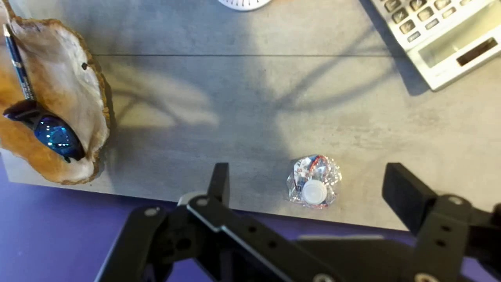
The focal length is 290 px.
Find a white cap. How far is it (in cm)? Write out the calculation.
Position in the image: (314, 194)
Edge pixels: (302, 190), (326, 193)
Size in the image = sqrt((326 - 302)^2 + (193 - 190)^2) = 24 px
Real size: about 2.9 cm
Depth = focal length * real size / size in the image = 290 * 2.9 / 24 = 35.0 cm
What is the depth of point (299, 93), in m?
0.367
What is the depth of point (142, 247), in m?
0.090
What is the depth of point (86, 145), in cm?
42.4
